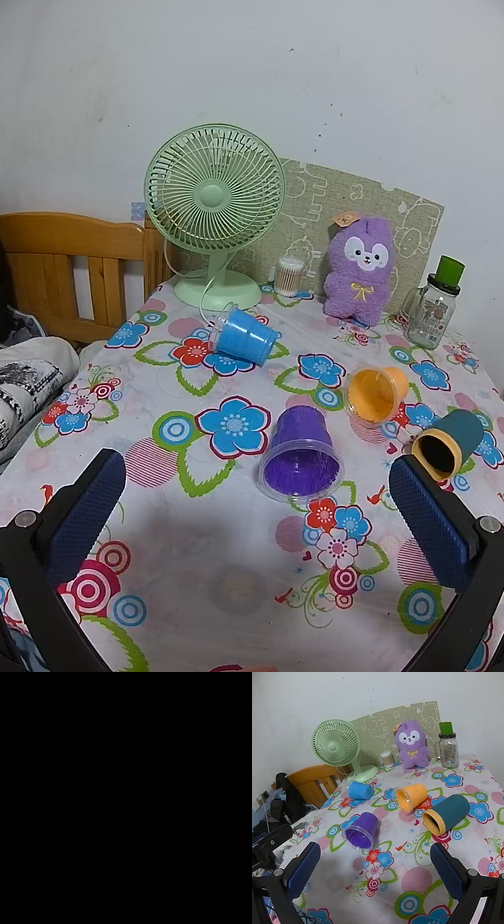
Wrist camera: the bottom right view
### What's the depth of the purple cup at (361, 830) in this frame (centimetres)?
27.4 cm

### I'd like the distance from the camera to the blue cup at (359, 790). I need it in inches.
18.4 in

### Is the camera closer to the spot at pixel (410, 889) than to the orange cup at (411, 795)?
yes

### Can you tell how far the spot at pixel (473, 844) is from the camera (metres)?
0.221 m

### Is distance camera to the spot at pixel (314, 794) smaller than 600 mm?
no

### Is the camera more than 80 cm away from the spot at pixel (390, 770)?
no

